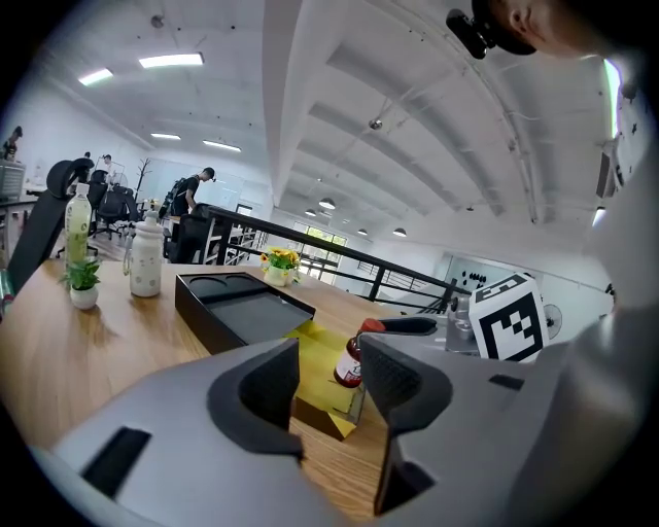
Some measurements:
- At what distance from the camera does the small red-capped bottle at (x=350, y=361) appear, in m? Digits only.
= 0.202
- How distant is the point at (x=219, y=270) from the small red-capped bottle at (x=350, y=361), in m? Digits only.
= 0.612
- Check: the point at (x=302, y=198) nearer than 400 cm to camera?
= no
